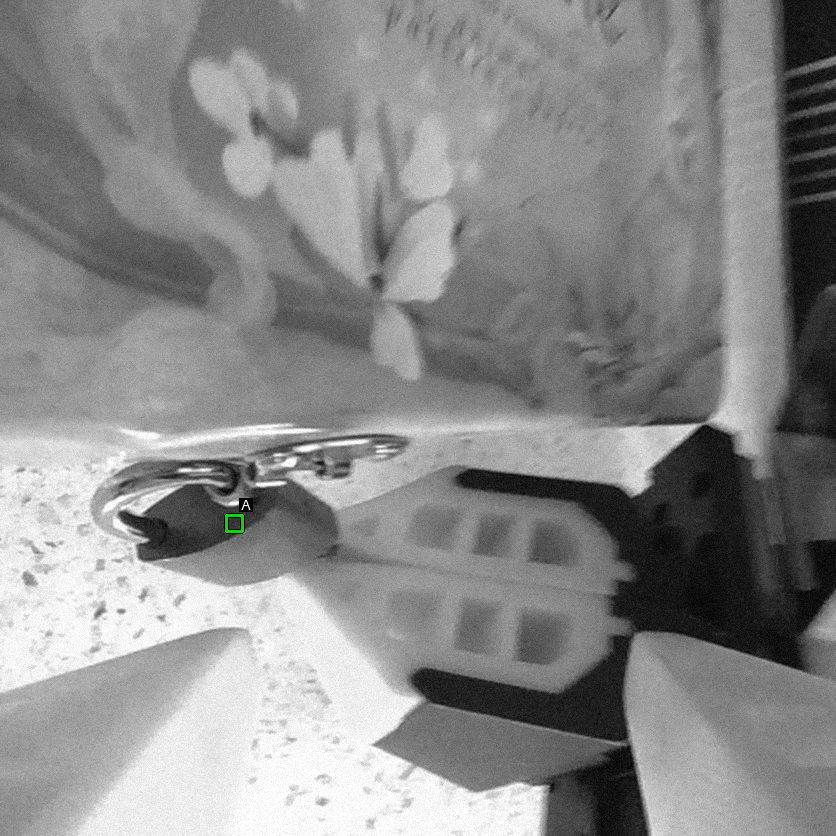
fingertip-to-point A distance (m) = 0.035
